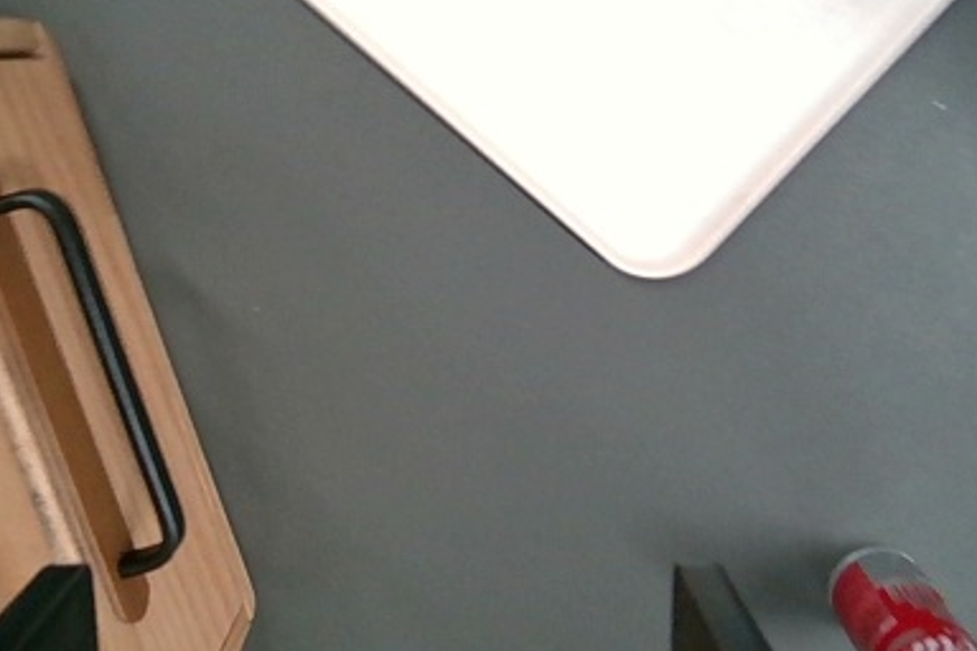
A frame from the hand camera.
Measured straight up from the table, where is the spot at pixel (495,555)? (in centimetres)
0.0
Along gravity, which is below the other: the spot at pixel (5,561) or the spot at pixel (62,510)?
spot at pixel (62,510)
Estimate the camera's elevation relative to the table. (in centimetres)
50.4
